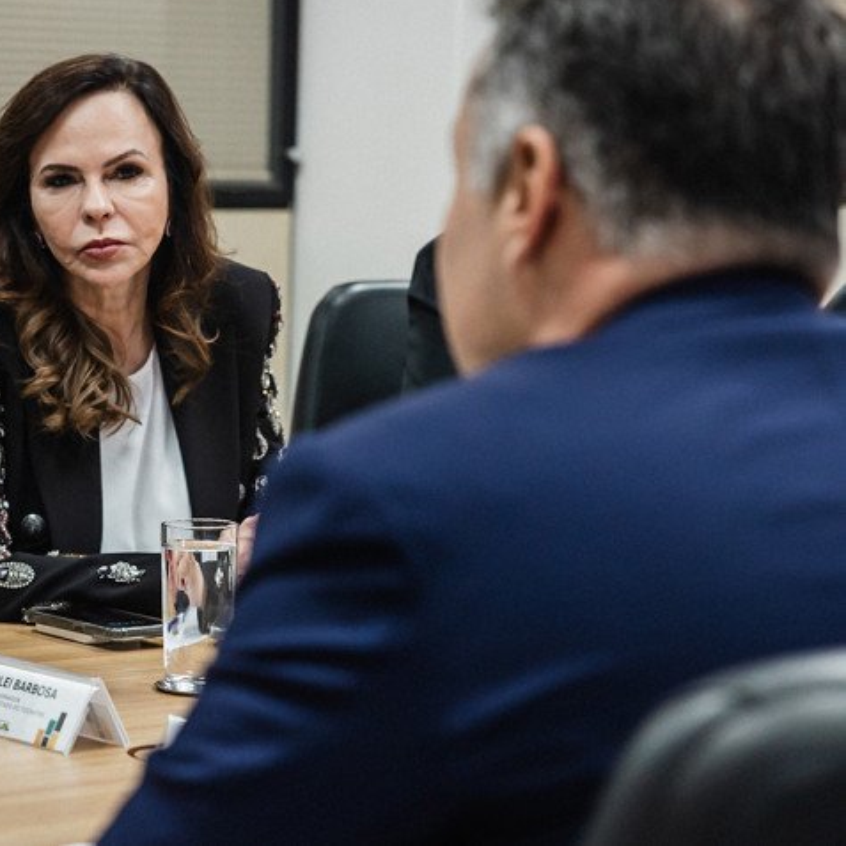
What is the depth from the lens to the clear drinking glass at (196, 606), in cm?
322.2
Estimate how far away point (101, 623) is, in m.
3.494
